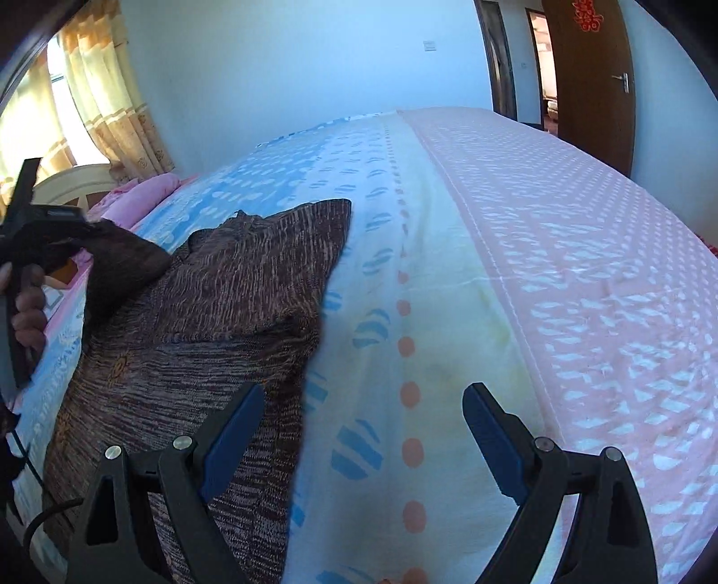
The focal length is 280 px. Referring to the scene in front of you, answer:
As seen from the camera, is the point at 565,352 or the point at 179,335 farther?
the point at 179,335

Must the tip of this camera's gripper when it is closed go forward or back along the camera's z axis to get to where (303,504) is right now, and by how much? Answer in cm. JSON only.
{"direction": "back", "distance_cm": 2.4}

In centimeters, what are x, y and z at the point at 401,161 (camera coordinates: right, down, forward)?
(6.3, -23.6, 39.3)

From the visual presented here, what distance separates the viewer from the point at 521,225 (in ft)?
0.715

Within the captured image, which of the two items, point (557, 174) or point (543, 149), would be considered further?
point (543, 149)

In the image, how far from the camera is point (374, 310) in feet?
0.599

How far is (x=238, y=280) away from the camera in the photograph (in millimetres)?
241

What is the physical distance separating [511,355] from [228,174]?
2.887 feet

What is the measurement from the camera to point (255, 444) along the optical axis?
129 millimetres

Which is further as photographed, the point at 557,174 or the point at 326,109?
the point at 326,109

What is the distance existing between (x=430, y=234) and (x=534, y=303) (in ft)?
0.378

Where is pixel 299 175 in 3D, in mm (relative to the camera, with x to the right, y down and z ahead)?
(-117, -247, 457)

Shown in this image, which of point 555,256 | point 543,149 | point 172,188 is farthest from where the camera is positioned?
point 172,188

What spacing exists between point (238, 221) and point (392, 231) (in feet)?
0.705

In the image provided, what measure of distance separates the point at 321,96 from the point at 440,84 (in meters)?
0.888

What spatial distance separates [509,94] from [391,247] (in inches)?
153.40

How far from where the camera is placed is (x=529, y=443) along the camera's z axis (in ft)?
0.214

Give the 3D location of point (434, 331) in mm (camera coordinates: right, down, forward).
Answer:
(44, 14, 163)

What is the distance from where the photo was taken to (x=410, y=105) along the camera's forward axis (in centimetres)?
160.6

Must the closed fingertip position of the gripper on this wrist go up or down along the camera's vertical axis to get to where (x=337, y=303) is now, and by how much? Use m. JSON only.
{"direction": "up", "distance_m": 0.041}

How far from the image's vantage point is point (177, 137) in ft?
4.960

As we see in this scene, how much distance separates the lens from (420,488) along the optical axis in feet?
0.337

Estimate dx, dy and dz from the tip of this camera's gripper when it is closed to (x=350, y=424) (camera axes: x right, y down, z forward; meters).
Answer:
(-0.007, 0.023, 0.004)

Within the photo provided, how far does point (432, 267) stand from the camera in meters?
0.205

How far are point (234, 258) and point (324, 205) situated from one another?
0.376 ft

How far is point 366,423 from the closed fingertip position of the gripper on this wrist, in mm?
22

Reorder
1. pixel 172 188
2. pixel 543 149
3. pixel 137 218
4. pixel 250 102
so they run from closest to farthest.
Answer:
pixel 543 149, pixel 137 218, pixel 172 188, pixel 250 102
